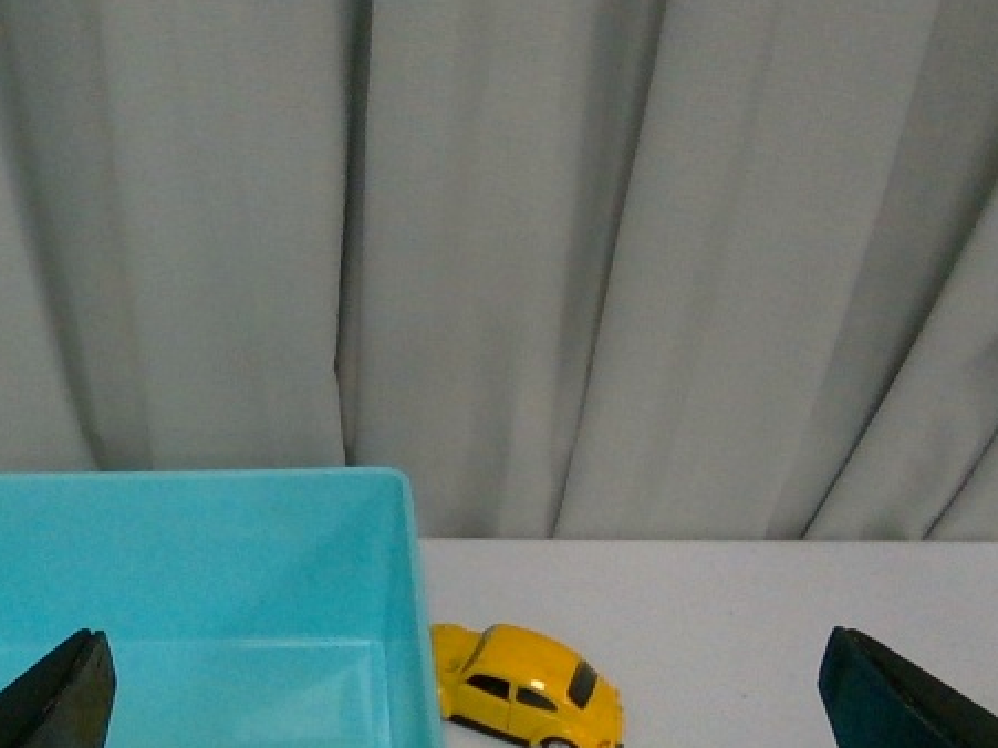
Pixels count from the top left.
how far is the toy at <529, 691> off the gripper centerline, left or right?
right by 6.0 centimeters

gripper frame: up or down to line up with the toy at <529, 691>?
down

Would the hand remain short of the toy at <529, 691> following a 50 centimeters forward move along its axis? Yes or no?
no

